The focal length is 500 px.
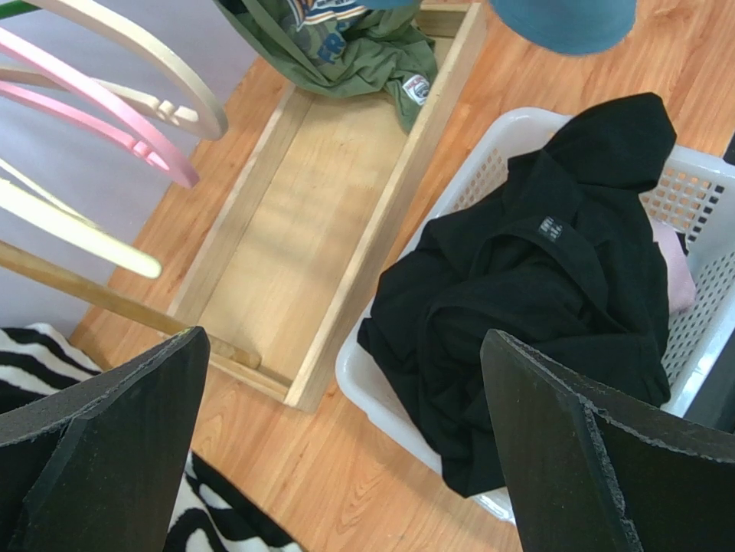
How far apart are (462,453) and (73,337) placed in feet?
2.171

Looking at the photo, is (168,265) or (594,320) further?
(168,265)

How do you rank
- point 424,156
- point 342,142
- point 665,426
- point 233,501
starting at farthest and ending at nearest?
point 342,142, point 424,156, point 233,501, point 665,426

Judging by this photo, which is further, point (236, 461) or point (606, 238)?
point (236, 461)

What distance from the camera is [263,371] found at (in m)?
0.623

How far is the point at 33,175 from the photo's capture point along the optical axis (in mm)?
641

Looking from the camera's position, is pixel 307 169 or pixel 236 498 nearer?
pixel 236 498

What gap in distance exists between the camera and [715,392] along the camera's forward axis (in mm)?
459

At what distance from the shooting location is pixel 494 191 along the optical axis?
524mm

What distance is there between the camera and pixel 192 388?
0.434ft

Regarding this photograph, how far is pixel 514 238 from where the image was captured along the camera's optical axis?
1.293 ft

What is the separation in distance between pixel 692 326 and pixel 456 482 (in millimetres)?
242

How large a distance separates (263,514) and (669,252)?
1.620ft

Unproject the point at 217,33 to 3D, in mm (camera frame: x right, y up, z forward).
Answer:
(-239, 387, 782)

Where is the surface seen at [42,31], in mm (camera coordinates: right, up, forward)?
(-397, 298, 587)

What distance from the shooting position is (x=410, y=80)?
0.677 m

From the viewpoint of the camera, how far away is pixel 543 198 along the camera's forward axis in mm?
428

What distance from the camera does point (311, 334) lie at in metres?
0.621

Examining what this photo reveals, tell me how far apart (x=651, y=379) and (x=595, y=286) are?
0.081 metres

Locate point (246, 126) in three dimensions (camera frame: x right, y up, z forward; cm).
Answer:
(-19.8, 24.5, 80.6)

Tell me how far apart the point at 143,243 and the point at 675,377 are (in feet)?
2.398

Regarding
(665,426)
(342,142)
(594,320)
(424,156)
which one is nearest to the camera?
(665,426)

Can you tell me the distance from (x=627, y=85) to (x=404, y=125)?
271mm
